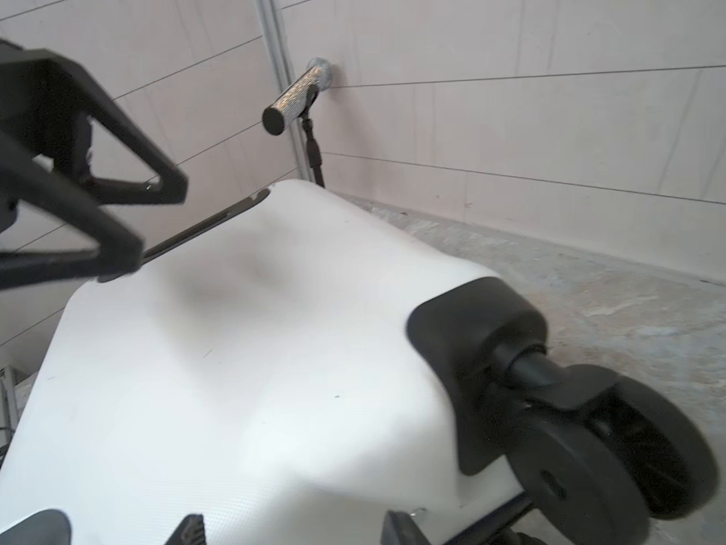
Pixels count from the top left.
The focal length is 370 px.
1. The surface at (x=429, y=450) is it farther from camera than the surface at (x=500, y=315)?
No
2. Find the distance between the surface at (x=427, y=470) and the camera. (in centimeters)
Its depth is about 15.2 cm.
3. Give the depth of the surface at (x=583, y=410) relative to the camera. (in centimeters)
The depth is 15.2 cm.
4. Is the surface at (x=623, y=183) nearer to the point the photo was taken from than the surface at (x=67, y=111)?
No
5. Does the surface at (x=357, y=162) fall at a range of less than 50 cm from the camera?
No
